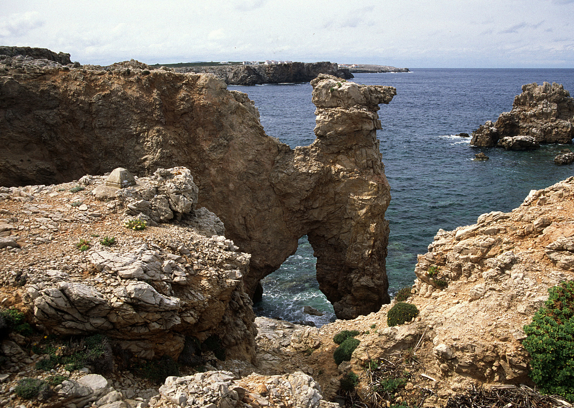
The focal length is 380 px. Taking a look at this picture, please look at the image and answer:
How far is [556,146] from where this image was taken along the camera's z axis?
78688 mm

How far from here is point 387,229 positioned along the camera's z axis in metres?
35.0

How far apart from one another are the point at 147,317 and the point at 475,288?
15.9 metres

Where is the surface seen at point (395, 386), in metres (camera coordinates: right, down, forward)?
(5.34, 8.97, 18.62)

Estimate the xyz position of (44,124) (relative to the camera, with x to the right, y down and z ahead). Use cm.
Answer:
(-1923, -630, 3003)

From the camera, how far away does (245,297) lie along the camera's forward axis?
2284cm

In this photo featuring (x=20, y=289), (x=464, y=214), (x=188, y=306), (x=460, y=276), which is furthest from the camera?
(x=464, y=214)

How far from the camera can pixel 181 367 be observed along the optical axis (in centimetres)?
1730

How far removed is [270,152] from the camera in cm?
3338

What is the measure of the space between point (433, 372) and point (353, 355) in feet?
14.4

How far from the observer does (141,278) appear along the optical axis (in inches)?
615

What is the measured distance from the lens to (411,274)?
4047 cm

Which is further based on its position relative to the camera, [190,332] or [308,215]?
[308,215]

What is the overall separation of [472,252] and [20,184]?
105ft

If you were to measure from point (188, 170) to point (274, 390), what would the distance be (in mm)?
15139

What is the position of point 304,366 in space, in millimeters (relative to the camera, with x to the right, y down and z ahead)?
(1069, 9766, 22828)

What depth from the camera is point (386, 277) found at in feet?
115

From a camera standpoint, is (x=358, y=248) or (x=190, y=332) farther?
(x=358, y=248)

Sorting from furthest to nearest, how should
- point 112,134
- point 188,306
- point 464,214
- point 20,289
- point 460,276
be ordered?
1. point 464,214
2. point 112,134
3. point 460,276
4. point 188,306
5. point 20,289

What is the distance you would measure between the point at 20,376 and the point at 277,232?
2392cm

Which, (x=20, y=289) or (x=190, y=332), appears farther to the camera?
(x=190, y=332)

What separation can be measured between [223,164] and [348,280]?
15.6m

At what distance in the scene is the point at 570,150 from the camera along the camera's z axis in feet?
243
